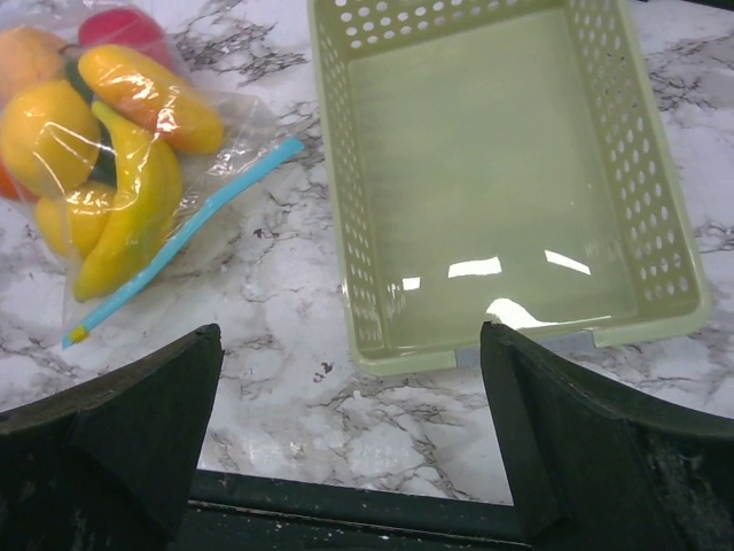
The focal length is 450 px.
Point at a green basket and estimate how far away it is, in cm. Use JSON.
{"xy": [506, 188], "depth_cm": 36.4}
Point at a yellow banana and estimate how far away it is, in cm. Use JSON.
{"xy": [146, 201], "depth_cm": 35.0}
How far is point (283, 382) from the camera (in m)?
0.382
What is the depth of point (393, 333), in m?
0.367
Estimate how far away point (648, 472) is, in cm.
6.1
